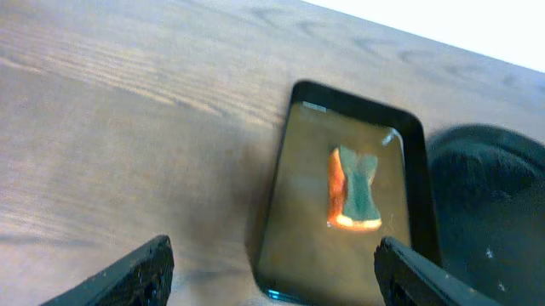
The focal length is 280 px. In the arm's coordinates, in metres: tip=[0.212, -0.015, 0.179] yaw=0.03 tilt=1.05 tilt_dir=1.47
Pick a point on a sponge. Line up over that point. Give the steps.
Sponge: at (354, 213)
Going straight down, the gripper lands at: (224, 300)
Error right in the picture: about 0.124 m
Error up in the picture: about 0.082 m
Picture right, in the arm's axes = (cos(yaw), sin(yaw)) = (cos(0.03), sin(0.03)) = (1.000, 0.030)
Picture up, in the arm's axes = (-sin(yaw), cos(yaw)) = (-0.030, 1.000)
Move = error right * picture right + error up * picture up = 0.124 * (1.000, 0.030) + 0.082 * (-0.030, 1.000) = (0.122, 0.086) m
New position = tip + move = (0.212, -0.015) + (0.122, 0.086) = (0.334, 0.071) m
Distance to move = sqrt(0.122^2 + 0.086^2) = 0.149 m
Lined up already (within 0.02 m)? 0.149 >= 0.02, so no
